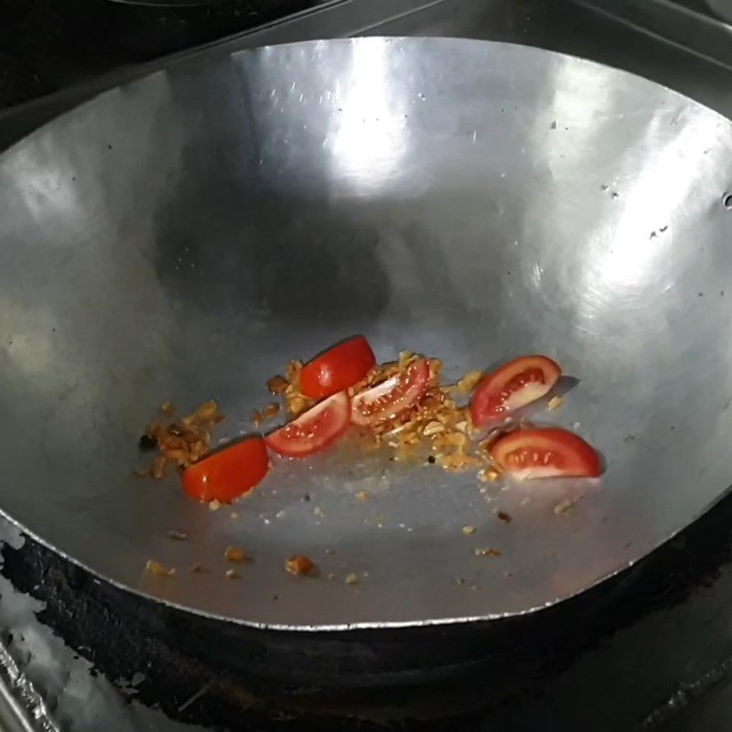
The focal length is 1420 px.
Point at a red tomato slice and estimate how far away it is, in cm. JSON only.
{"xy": [545, 454], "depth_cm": 72.2}
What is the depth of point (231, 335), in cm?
78.7
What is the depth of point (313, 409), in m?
0.752
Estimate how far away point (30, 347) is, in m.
0.700
